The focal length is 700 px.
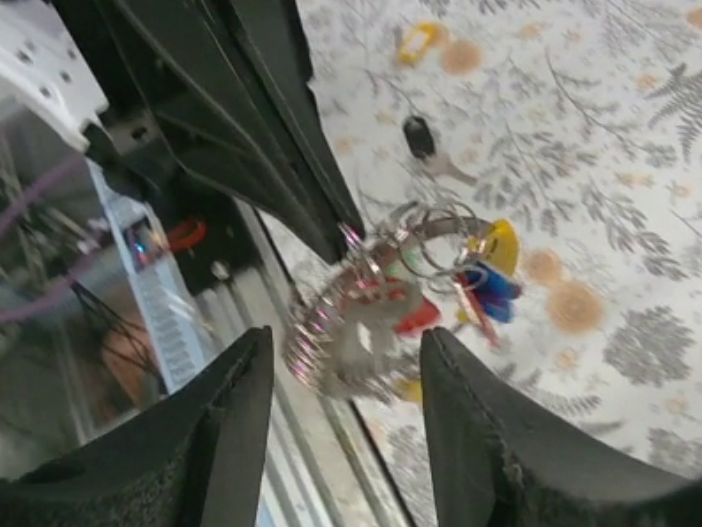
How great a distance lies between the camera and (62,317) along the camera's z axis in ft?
2.094

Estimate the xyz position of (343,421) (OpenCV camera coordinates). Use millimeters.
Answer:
(-5, 121, 533)

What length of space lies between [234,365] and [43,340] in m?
0.580

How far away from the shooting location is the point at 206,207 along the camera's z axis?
0.632 m

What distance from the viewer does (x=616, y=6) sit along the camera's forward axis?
0.621 metres

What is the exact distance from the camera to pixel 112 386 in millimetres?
596

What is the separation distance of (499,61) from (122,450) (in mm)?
607

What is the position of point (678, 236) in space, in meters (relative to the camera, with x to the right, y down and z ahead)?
(0.250, -0.021, 0.526)

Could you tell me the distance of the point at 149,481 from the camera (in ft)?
0.230

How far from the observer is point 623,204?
0.547m

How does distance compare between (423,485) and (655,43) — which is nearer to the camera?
(423,485)

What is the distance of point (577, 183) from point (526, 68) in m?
0.127

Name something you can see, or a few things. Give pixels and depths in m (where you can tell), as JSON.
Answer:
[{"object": "small black key", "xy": [418, 137], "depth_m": 0.609}, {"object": "keyring", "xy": [388, 285]}]

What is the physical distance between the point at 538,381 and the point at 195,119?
1.218 feet

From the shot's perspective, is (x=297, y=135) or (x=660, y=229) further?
(x=660, y=229)

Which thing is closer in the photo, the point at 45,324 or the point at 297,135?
the point at 297,135

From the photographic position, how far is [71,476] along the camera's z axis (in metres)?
0.071

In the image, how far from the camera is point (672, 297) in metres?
0.509
